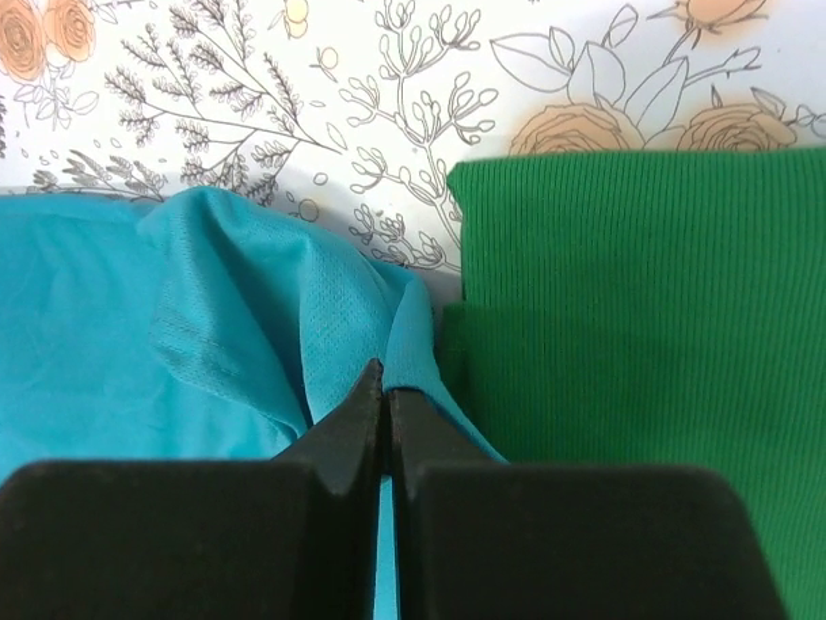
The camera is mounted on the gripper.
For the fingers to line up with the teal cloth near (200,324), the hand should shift 7.0 cm to the left.
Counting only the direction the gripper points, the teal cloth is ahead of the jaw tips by 3.8 cm.
